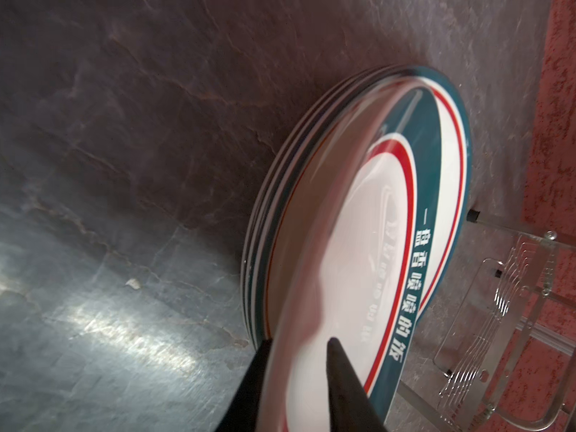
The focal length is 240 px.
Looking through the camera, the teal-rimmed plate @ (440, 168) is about 0.165 meters away.
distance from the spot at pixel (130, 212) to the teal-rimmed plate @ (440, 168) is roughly 0.184 meters
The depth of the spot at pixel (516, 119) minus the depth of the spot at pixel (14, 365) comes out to 0.226 meters.
